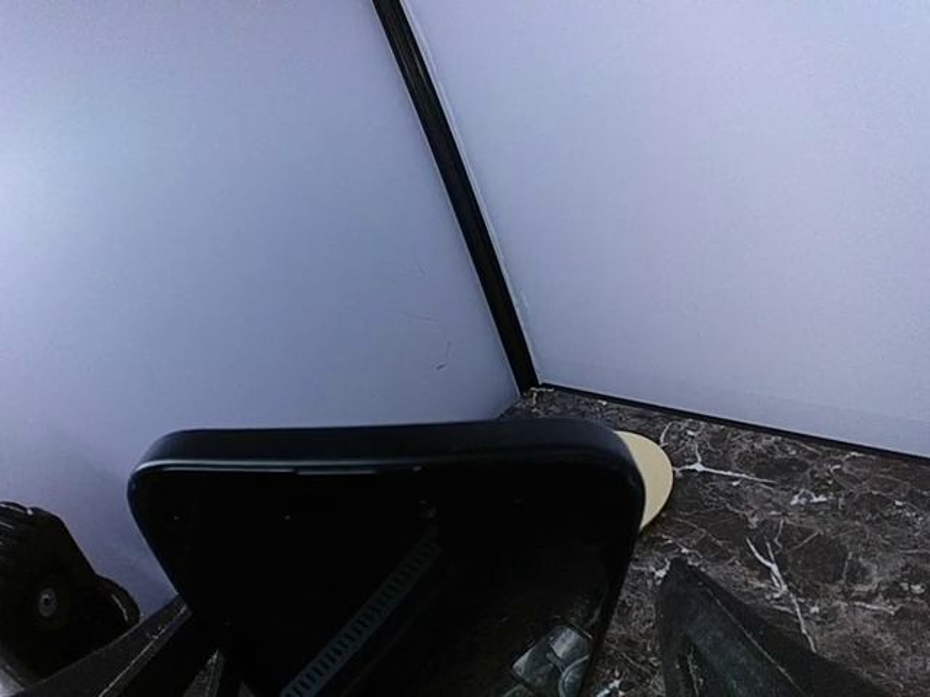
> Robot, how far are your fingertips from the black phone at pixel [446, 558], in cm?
About 3.8cm
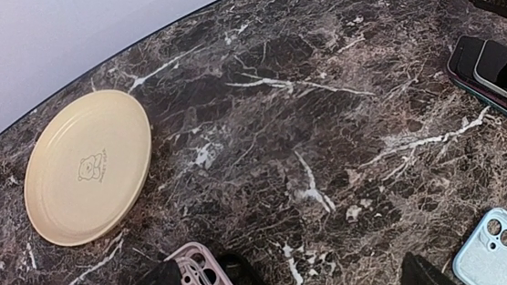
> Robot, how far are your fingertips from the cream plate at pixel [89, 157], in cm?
About 33.8cm
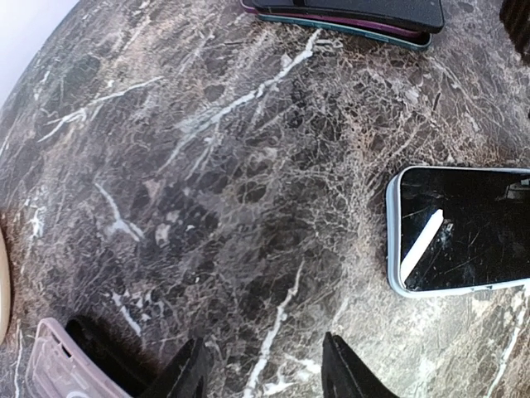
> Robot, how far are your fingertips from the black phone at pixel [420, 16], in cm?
About 22.8cm
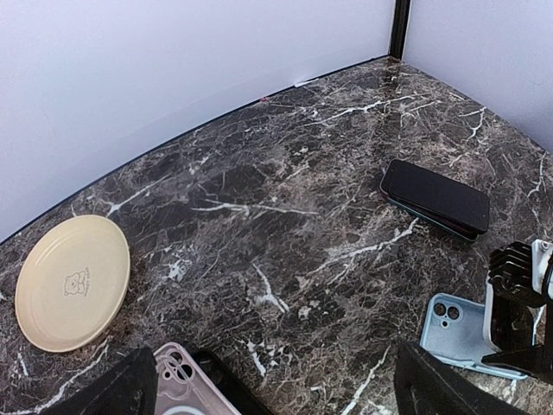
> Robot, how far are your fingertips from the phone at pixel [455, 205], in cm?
About 34.8cm
